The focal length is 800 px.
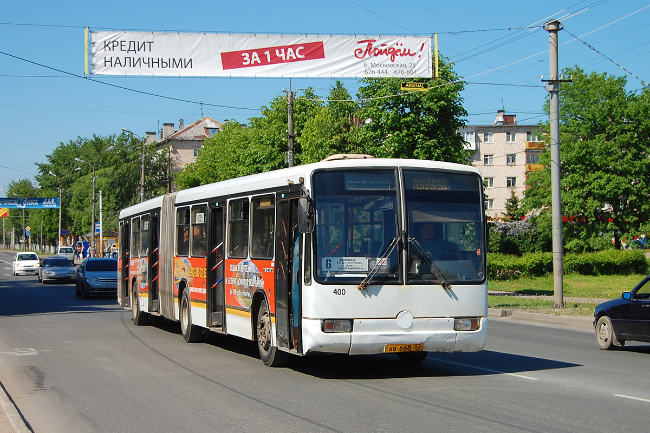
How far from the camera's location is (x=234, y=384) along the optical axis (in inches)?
399

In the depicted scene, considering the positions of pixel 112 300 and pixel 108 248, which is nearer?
pixel 112 300

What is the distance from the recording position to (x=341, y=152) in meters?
51.5

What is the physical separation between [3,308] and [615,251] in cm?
3220

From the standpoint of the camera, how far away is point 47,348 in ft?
48.6

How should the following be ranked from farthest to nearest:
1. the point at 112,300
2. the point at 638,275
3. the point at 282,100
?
the point at 282,100 > the point at 638,275 > the point at 112,300

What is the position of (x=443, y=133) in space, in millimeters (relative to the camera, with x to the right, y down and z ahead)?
(4839, -3377, 32531)

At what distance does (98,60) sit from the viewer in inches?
803

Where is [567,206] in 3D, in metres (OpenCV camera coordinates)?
(15.29, -0.63, 50.06)

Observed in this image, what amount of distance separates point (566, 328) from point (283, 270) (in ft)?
36.0

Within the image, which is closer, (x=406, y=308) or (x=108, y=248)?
(x=406, y=308)

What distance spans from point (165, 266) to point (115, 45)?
6.58m

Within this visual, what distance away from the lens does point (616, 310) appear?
14.1 m

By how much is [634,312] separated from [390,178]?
579 centimetres

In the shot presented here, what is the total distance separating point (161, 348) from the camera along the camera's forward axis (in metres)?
14.5

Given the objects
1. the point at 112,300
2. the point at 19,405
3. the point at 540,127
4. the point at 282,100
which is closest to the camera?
the point at 19,405

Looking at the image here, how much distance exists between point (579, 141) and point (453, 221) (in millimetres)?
42442

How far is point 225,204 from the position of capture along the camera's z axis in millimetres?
13680

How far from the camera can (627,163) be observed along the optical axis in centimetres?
4884

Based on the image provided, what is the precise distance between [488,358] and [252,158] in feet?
171

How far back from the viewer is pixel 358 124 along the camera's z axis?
61688 mm

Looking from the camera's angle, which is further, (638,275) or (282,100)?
(282,100)

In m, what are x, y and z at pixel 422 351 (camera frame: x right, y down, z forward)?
(1.35, 1.88, 11.05)
